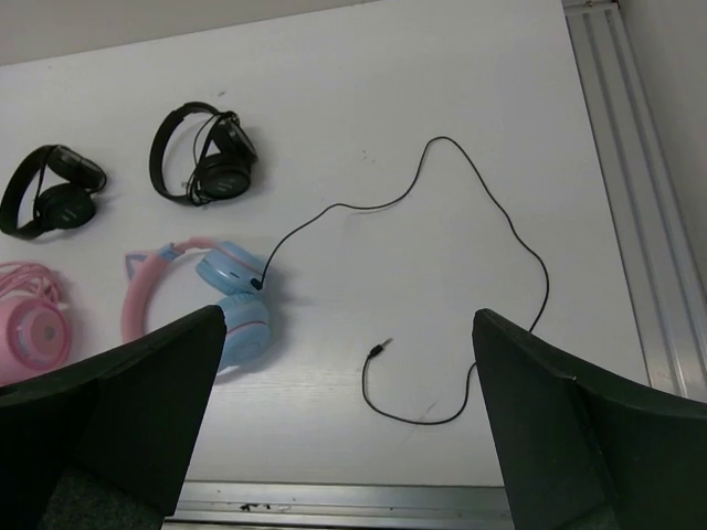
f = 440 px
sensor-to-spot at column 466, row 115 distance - 23.0 inches
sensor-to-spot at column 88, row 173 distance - 24.5 inches
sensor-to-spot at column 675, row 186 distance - 20.5 inches
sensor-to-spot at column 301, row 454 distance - 18.6 inches
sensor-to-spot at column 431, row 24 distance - 25.5 inches
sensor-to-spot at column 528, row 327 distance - 18.7 inches
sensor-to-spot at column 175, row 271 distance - 22.9 inches
